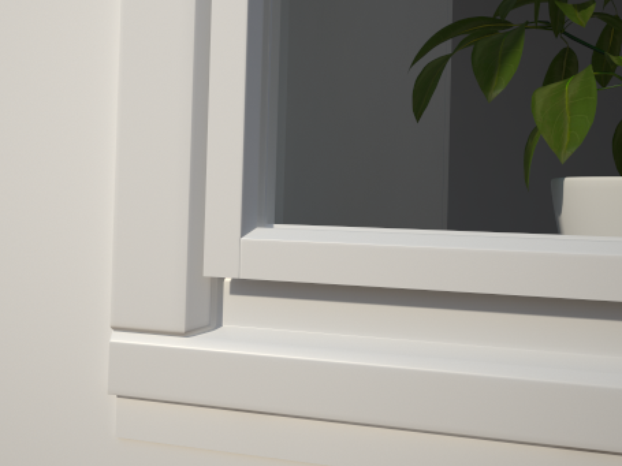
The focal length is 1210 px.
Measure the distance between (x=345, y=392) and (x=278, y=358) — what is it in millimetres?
34

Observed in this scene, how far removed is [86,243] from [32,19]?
12 cm

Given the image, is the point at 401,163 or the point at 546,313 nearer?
the point at 546,313

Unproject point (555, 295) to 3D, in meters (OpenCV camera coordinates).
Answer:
(0.10, 0.02, 0.50)

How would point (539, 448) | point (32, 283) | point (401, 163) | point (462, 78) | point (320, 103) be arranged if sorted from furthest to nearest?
point (462, 78) → point (401, 163) → point (320, 103) → point (32, 283) → point (539, 448)

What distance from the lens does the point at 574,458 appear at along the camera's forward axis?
0.51m

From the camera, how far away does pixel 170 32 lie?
57cm

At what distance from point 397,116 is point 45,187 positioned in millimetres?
541

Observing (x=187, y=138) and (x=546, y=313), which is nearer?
(x=546, y=313)

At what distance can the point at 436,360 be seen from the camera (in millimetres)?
525

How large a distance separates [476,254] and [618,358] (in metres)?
0.07

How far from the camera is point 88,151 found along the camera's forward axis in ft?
1.94

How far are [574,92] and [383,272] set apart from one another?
13 cm

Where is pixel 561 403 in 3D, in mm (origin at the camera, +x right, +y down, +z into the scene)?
(100, 68, 504)

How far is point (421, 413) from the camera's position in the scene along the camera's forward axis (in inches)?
20.7

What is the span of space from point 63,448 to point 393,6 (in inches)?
23.5

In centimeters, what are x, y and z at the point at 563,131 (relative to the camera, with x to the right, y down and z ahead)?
(11, -5, 55)

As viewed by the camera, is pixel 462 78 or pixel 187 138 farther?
pixel 462 78

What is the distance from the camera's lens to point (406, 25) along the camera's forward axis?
3.64ft

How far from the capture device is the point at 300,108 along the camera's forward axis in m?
0.88

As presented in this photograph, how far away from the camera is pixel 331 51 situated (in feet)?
3.06

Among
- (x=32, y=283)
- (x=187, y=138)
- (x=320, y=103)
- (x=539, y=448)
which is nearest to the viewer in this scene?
(x=539, y=448)

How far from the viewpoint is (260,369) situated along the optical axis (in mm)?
551
